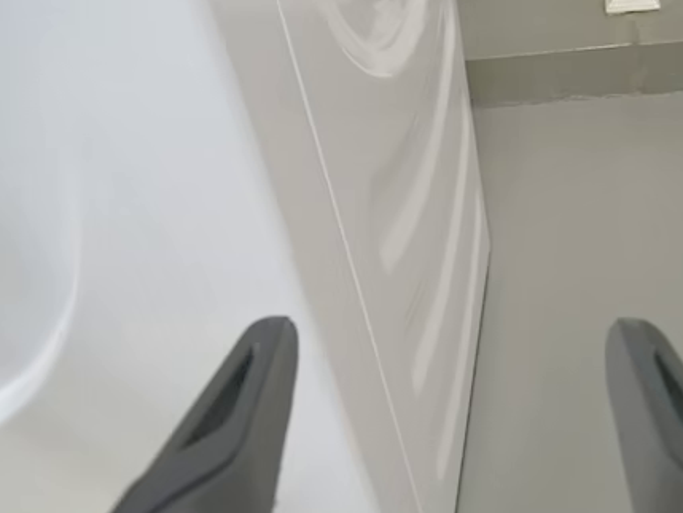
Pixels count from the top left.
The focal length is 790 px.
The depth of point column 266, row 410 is ten centimetres.
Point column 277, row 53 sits thirty centimetres from the camera.
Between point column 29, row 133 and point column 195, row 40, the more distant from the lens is point column 29, row 133.
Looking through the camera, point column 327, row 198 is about thirty-four centimetres away.
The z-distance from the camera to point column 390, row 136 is forty-five centimetres.
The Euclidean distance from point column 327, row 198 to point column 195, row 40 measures eleven centimetres.
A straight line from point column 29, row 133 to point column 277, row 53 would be ten centimetres long.
